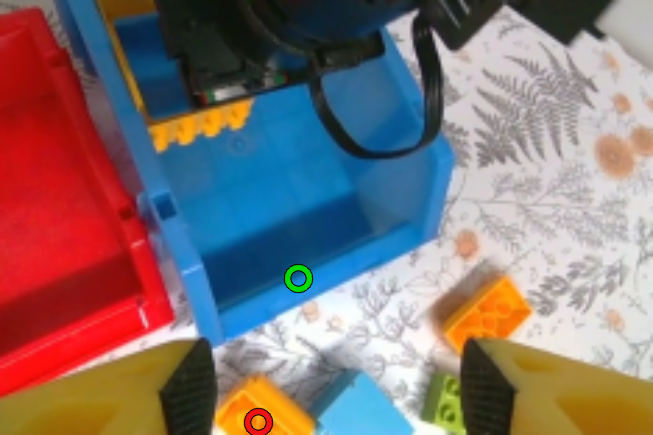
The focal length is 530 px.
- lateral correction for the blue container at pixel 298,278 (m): left: 0.019
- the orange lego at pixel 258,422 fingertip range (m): 0.232
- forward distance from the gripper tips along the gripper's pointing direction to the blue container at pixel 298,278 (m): 0.171
